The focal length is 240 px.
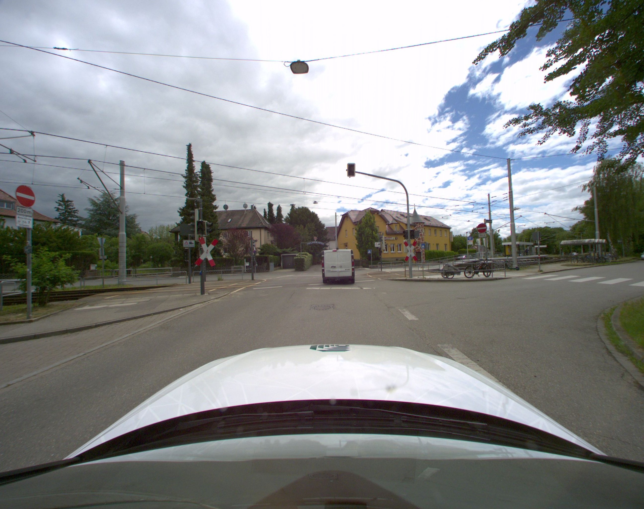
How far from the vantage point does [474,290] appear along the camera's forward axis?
32.6ft

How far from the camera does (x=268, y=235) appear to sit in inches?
1840

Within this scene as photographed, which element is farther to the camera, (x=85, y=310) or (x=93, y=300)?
(x=93, y=300)

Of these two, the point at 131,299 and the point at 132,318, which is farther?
the point at 131,299

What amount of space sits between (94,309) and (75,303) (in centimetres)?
162

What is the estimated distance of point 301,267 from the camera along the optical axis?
34.4 meters

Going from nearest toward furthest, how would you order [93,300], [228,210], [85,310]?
[85,310], [93,300], [228,210]

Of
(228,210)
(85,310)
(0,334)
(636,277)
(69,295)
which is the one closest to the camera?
(0,334)

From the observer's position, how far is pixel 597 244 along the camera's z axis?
30.7 meters

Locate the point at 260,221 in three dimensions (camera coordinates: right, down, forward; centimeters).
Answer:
(-1235, -584, 4479)

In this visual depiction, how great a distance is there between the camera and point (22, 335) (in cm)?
546

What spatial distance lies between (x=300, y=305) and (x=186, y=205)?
27.8 meters

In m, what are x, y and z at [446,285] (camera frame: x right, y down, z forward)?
(5.93, 1.58, 11.89)

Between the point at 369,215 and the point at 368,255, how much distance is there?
680 centimetres

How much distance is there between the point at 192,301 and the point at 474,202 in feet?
83.4

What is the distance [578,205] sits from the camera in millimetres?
38342

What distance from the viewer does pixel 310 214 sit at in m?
53.8

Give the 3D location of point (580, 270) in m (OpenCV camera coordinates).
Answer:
(20.22, 1.36, 19.16)

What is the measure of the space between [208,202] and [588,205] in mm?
55700

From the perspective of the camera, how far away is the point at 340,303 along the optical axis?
305 inches

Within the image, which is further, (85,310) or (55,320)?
(85,310)

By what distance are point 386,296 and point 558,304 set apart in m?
4.88

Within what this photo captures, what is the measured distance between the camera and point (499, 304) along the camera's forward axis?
7.23 m
